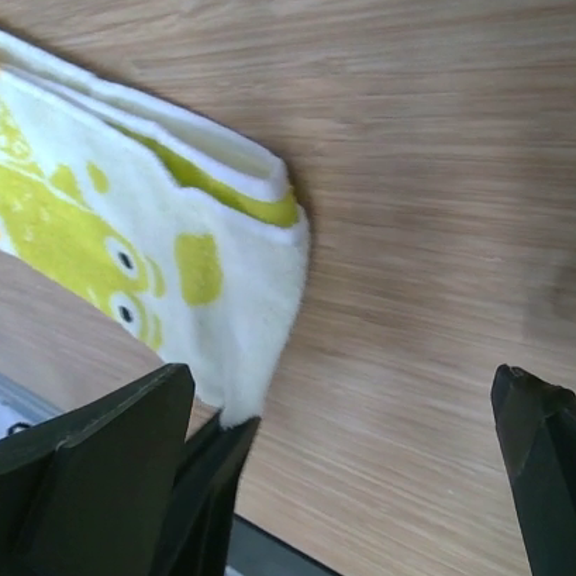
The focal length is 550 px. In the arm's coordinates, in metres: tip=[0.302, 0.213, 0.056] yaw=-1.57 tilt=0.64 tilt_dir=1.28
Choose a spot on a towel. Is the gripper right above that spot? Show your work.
Towel: at (168, 220)
Where the gripper would land: (418, 293)
Gap right in the image ≈ -0.100 m
Gap up in the image ≈ -0.002 m
Image right, in the arm's axes = (cos(yaw), sin(yaw)) = (cos(-1.57), sin(-1.57)) = (0.001, -1.000)
Image up, in the arm's axes = (-sin(yaw), cos(yaw)) = (1.000, 0.001)
Move = gap right * image right + gap up * image up = -0.100 * (0.001, -1.000) + (-0.002) * (1.000, 0.001) = (-0.002, 0.100) m
Goal = tip + move = (0.302, 0.213) + (-0.002, 0.100) = (0.300, 0.313) m
Length of the move = sqrt((-0.002)^2 + 0.100^2) = 0.100 m
Lined up (within 0.02 m)? 0.100 >= 0.02, so no
